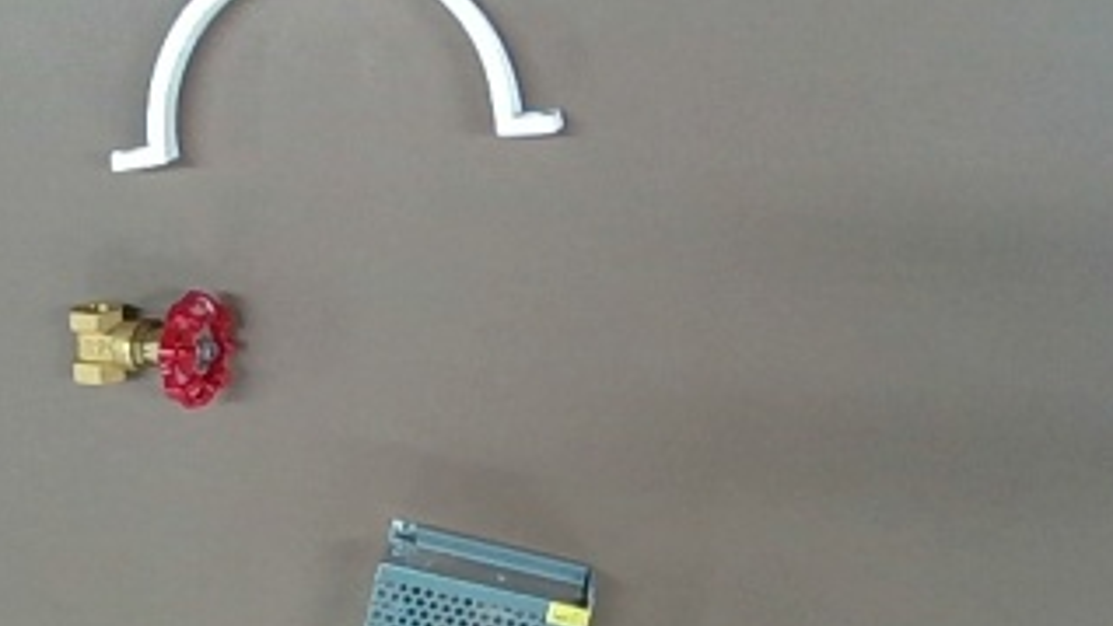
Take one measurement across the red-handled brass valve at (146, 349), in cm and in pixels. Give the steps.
True size ≈ 7.4 cm
Opposite edges: (75, 349), (236, 349)
Apparent size = 236 − 75 = 161 px
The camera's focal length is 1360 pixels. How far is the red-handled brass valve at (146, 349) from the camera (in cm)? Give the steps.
Depth = focal length × true size ÷ apparent size = 1360 × 7.4 ÷ 161 = 62.5 cm
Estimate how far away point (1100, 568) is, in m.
0.63
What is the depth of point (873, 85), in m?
0.60
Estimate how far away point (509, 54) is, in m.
0.60
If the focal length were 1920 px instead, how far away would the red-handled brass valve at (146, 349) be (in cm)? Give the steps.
Depth = focal length × true size ÷ apparent size = 1920 × 7.4 ÷ 161 = 88.2 cm
